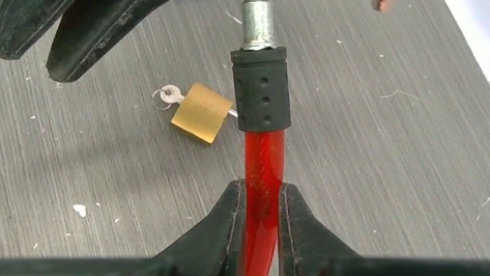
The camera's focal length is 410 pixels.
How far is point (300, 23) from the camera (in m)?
0.46
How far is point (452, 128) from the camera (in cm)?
48.0
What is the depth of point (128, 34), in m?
0.37
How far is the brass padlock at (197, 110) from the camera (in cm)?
36.8
